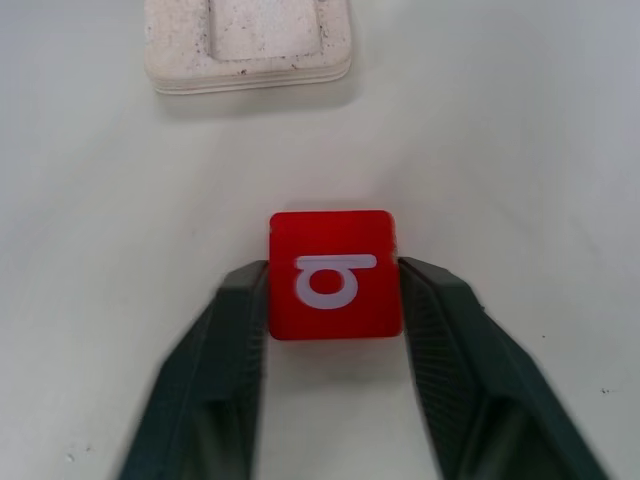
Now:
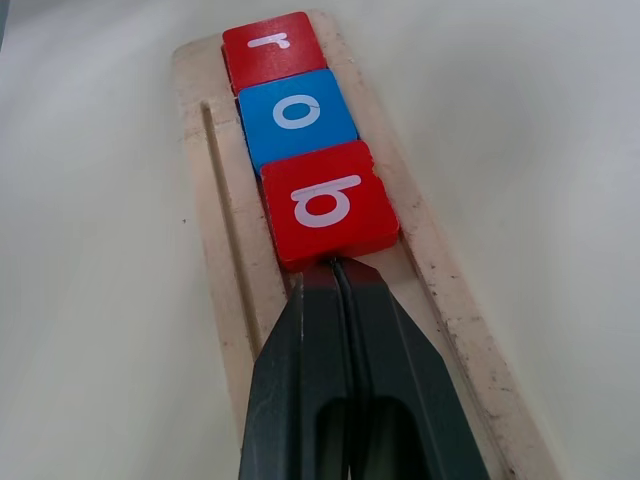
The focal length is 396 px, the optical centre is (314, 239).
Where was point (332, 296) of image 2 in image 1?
on the gripper
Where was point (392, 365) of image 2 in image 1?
on the gripper
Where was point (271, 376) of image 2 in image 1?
on the gripper
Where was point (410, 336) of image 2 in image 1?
on the gripper
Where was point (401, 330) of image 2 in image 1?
on the gripper
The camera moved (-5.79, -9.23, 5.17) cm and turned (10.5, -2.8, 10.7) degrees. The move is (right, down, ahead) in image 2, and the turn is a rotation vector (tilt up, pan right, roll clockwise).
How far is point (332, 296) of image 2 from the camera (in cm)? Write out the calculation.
Same point in image 1: it moves with the camera, so can't triangulate
Depth by eye: about 7.5 cm
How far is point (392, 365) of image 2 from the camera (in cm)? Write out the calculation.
Same point in image 1: it moves with the camera, so can't triangulate
Depth by eye: about 6.2 cm
